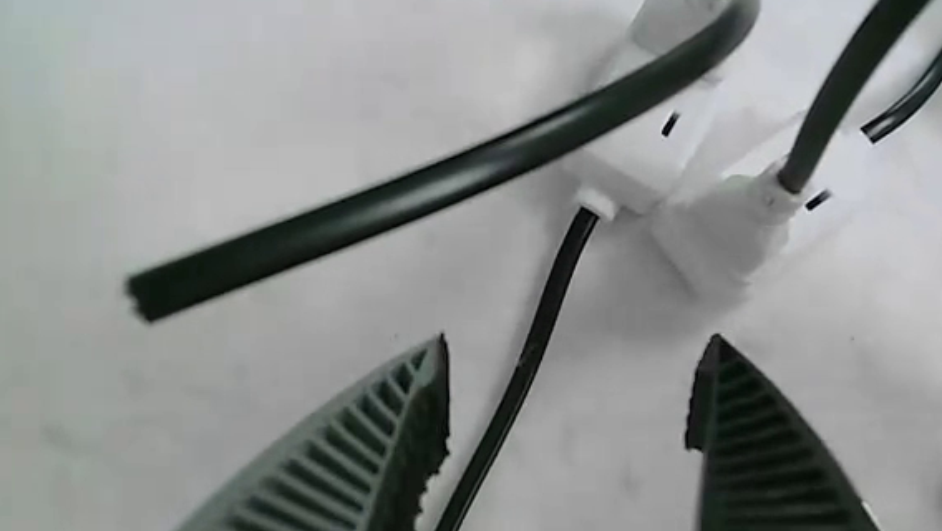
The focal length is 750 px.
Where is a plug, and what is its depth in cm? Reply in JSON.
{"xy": [730, 231], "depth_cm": 17.1}
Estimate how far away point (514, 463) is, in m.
0.187
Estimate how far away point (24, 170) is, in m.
0.204
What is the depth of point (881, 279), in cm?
20.2
